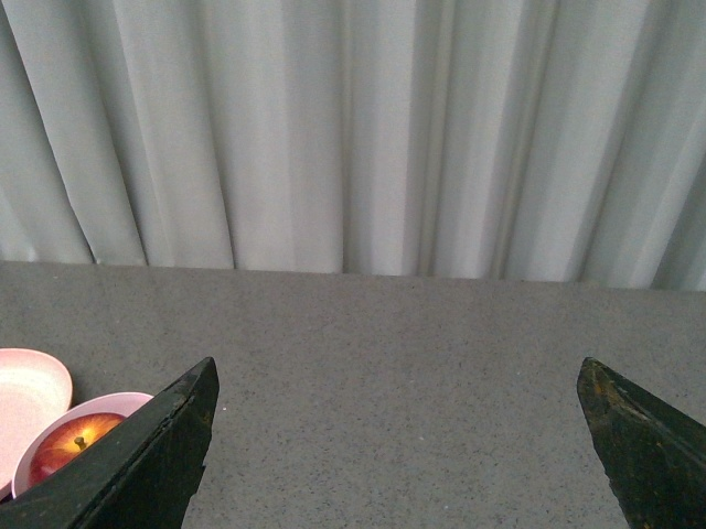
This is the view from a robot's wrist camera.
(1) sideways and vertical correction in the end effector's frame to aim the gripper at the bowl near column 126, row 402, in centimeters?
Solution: Left 22.2 cm, down 24.4 cm
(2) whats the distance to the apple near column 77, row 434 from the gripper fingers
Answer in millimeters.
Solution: About 372 mm
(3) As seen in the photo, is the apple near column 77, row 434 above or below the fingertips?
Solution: Below
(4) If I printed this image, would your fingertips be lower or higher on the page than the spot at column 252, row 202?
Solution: Lower
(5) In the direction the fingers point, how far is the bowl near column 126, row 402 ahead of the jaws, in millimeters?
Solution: About 216 mm
